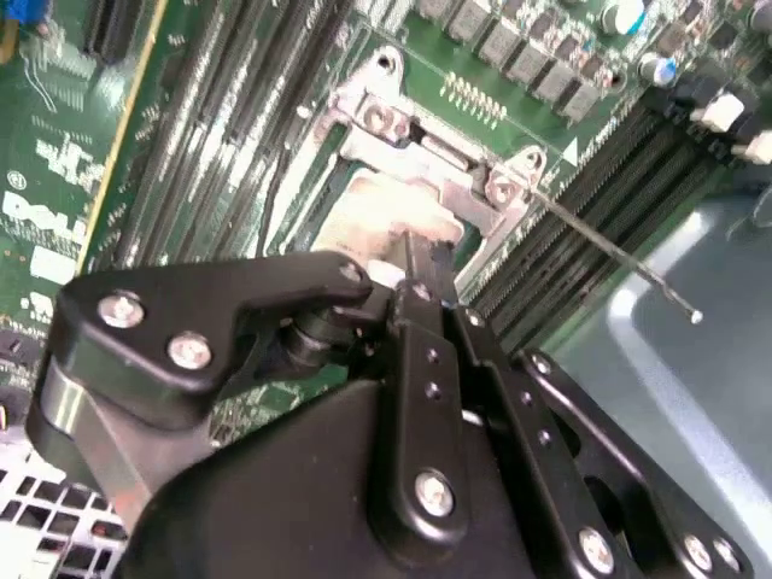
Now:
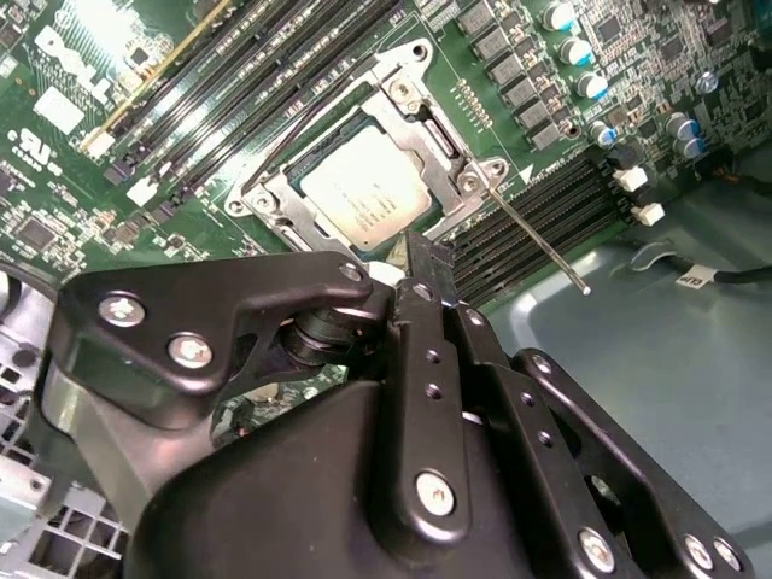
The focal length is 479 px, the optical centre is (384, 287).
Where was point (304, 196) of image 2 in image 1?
hidden
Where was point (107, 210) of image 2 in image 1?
hidden
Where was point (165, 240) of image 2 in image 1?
hidden
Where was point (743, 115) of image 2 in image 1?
out of view
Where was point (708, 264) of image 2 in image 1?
out of view
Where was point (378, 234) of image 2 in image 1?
hidden
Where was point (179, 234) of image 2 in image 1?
hidden
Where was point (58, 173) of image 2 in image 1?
hidden
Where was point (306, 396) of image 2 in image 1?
hidden
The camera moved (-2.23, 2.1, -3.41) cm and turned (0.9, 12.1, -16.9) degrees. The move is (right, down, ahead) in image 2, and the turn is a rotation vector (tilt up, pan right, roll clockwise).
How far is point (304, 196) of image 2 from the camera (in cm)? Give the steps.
Match in image 1: hidden, so can't triangulate
Estimated depth ≈ 19.2 cm
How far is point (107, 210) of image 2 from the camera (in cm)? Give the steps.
Match in image 1: hidden, so can't triangulate
Estimated depth ≈ 19.6 cm
